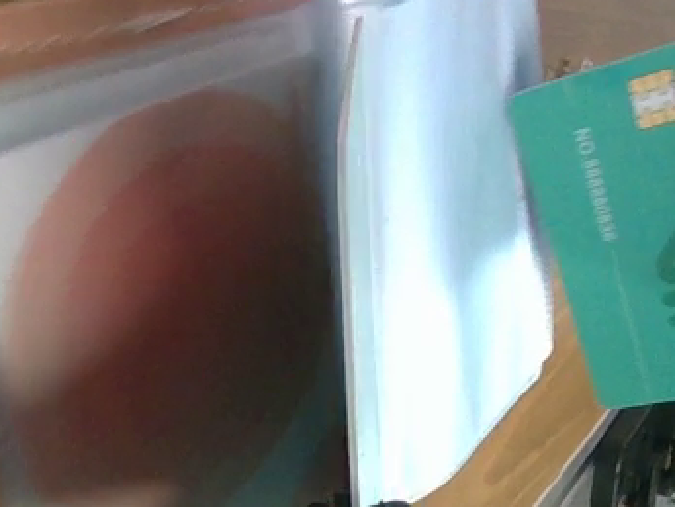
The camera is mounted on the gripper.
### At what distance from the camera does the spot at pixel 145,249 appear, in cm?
9.3 centimetres

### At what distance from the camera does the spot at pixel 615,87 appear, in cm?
15.4 centimetres

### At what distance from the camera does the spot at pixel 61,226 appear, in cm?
8.3 centimetres

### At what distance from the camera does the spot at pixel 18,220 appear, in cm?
7.8 centimetres

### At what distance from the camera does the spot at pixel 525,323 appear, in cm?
18.1 centimetres

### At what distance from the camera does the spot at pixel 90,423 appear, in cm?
8.9 centimetres

